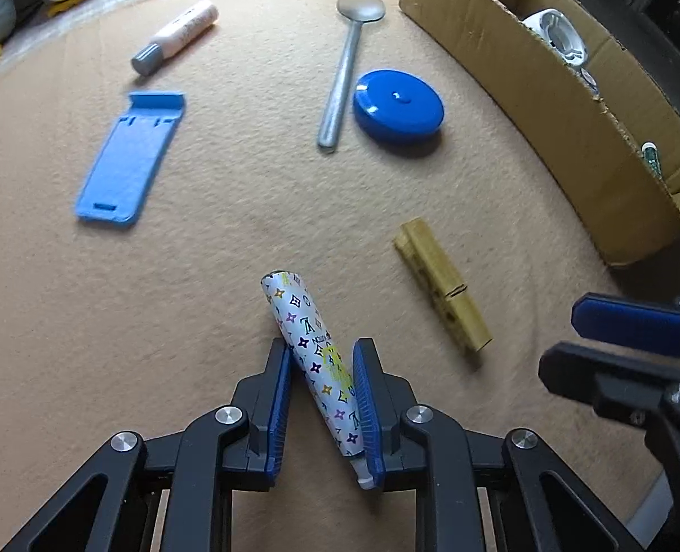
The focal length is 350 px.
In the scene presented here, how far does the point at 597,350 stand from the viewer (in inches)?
3.20

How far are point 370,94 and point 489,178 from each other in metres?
0.077

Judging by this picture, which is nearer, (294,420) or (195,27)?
(294,420)

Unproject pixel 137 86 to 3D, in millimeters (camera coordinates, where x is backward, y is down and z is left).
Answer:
(-159, -113, 121)

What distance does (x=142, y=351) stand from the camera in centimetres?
11.8

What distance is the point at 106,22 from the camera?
179 millimetres

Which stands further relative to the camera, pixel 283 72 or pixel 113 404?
pixel 283 72

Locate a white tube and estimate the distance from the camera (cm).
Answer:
(316, 365), 11.0 cm

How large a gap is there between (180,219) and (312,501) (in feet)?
0.417

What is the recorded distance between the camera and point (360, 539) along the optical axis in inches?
4.22

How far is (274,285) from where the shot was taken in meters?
0.118

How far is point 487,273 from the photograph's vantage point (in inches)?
5.94

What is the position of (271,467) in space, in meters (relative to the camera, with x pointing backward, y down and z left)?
(-0.070, 0.044, 0.015)

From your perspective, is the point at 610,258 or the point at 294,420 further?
the point at 610,258

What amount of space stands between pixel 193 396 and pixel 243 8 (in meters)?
0.258

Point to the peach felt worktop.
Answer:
(18,309)

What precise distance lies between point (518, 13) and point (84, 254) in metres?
0.422

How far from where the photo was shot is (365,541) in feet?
0.351

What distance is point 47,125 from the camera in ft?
0.466
